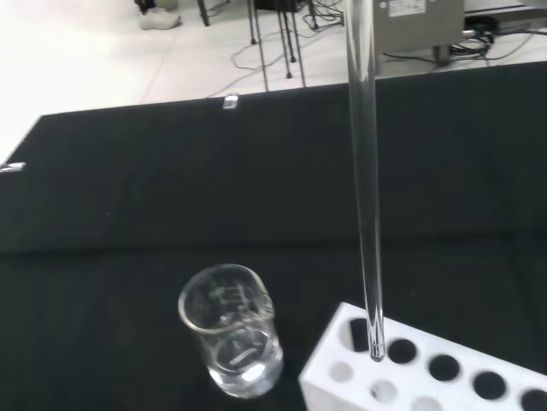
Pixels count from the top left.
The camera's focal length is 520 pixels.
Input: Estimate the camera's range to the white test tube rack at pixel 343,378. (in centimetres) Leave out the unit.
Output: 35
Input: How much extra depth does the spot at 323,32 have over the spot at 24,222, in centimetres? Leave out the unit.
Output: 196
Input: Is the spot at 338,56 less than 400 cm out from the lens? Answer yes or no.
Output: yes
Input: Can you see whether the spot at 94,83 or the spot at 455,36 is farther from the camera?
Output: spot at 94,83
